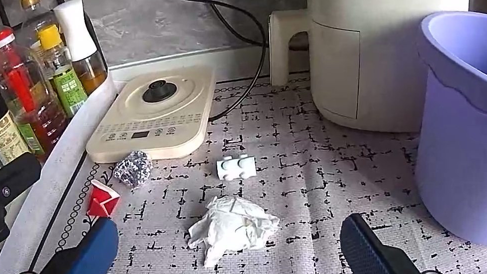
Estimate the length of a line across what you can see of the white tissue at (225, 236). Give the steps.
Actual span: about 7.3 cm
Edge pixels: (204, 264), (253, 203)
Span in pixels = sqrt((253 - 204)^2 + (264 - 203)^2) = 78 px
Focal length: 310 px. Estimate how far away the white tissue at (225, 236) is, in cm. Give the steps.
Depth = focal length * actual span / span in pixels = 310 * 7.3 / 78 = 29.0 cm
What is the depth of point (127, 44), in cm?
54.2
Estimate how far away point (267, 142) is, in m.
0.388
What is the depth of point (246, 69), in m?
0.538
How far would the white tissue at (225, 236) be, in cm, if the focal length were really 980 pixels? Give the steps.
Depth = focal length * actual span / span in pixels = 980 * 7.3 / 78 = 91.7 cm
